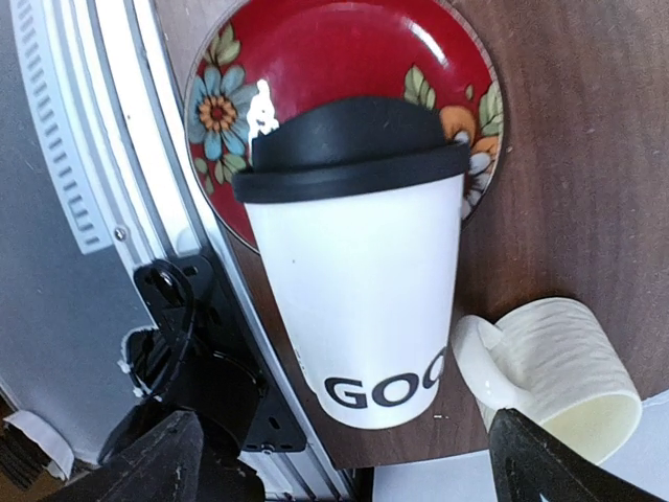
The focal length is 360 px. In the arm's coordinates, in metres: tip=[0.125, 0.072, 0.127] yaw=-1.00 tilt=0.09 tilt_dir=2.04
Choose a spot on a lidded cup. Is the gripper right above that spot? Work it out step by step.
Lidded cup: at (361, 282)
Where the gripper would land: (354, 347)
Error right in the picture: about 0.003 m
Error up in the picture: about 0.029 m
Picture right, in the arm's axes = (cos(yaw), sin(yaw)) = (cos(-1.00), sin(-1.00)) = (0.540, -0.841)
Picture up, in the arm's axes = (-sin(yaw), cos(yaw)) = (0.841, 0.540)
Move = error right * picture right + error up * picture up = 0.003 * (0.540, -0.841) + 0.029 * (0.841, 0.540) = (0.026, 0.013) m
Target = tip + move = (0.125, 0.072) + (0.026, 0.013) = (0.151, 0.085) m
Distance to move = sqrt(0.026^2 + 0.013^2) = 0.029 m
Lined up (within 0.02 m)? 0.029 >= 0.02, so no
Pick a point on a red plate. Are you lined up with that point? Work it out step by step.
Red plate: at (314, 58)
Where the gripper would land: (354, 347)
Error right in the picture: about -0.021 m
Error up in the picture: about 0.111 m
Picture right, in the arm's axes = (cos(yaw), sin(yaw)) = (cos(-1.00), sin(-1.00)) = (0.540, -0.841)
Picture up, in the arm's axes = (-sin(yaw), cos(yaw)) = (0.841, 0.540)
Move = error right * picture right + error up * picture up = -0.021 * (0.540, -0.841) + 0.111 * (0.841, 0.540) = (0.082, 0.078) m
Target = tip + move = (0.125, 0.072) + (0.082, 0.078) = (0.207, 0.150) m
Distance to move = sqrt(0.082^2 + 0.078^2) = 0.113 m
Lined up (within 0.02 m)? 0.113 >= 0.02, so no
